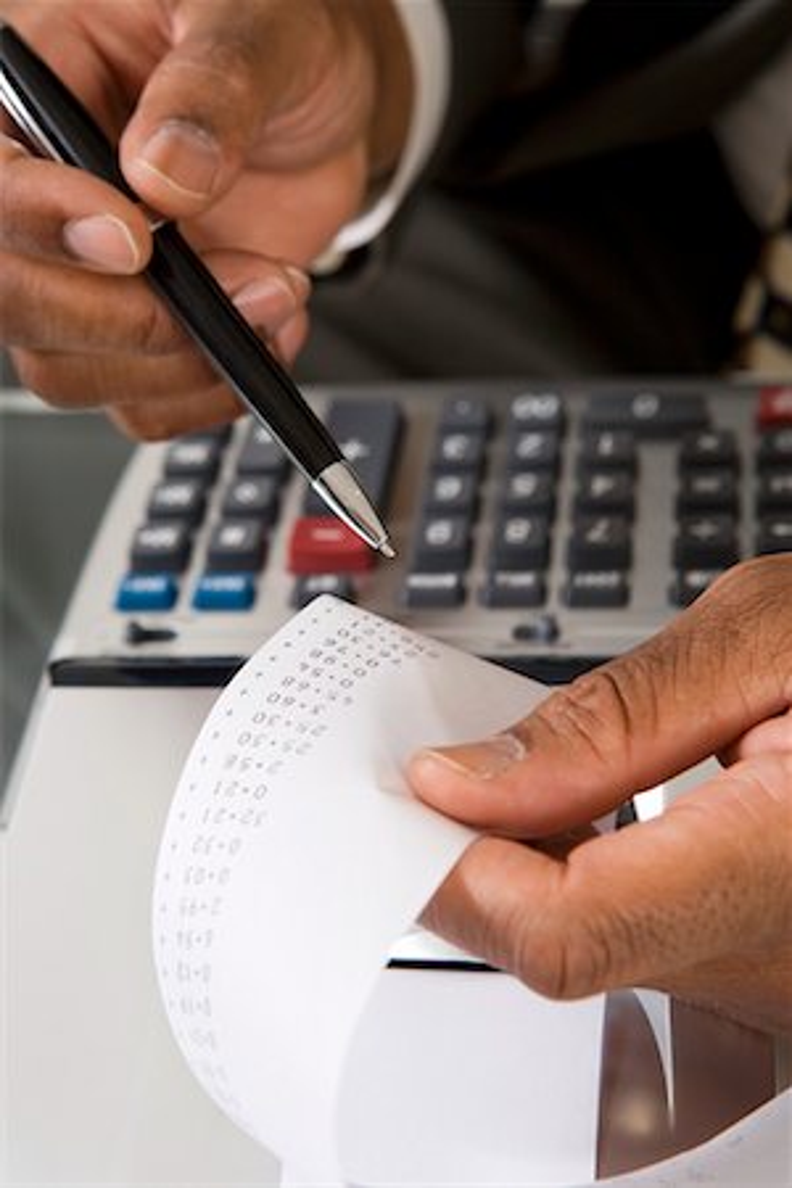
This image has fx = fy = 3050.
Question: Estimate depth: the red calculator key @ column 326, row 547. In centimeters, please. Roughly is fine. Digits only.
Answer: 68

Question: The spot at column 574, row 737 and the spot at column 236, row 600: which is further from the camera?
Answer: spot at column 236, row 600

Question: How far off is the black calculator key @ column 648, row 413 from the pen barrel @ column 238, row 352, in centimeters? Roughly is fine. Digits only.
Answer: 12

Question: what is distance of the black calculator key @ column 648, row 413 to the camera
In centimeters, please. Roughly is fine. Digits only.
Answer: 72

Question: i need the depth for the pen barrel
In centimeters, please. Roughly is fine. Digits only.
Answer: 64

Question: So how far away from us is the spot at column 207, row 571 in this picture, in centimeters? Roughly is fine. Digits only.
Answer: 69

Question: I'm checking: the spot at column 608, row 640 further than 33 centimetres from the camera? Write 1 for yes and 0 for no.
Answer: 1

